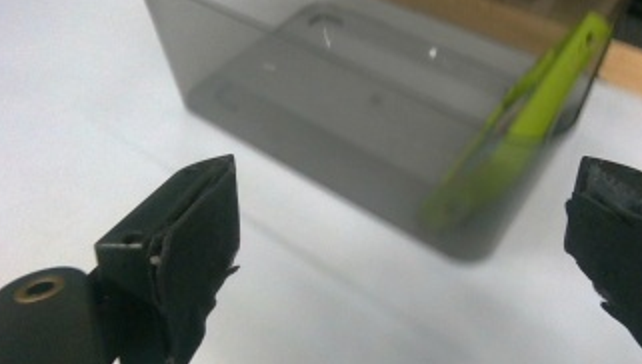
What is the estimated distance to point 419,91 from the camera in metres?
0.307

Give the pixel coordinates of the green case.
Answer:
[527,131]

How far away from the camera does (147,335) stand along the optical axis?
6.9cm

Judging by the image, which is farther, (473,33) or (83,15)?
(83,15)

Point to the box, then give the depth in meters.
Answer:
[337,91], 0.190 meters

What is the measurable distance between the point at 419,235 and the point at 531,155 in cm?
8.1

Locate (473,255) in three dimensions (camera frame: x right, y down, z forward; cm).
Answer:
(7.9, 3.8, 22.0)

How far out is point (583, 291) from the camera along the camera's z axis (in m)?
0.214

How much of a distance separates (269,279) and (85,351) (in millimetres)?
176

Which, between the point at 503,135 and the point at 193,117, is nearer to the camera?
the point at 503,135

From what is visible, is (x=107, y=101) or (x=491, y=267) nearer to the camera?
(x=491, y=267)

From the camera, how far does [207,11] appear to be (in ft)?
0.681

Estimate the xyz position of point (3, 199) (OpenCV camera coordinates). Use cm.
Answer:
(-17.7, 0.9, 26.0)

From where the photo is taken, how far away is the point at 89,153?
0.279 metres

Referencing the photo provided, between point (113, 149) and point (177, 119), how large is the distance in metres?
0.042

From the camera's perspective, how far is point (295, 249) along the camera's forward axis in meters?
0.235

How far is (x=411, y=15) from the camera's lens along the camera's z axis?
0.343m

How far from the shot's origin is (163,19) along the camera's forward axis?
0.777ft

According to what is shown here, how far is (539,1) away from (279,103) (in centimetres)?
19.2
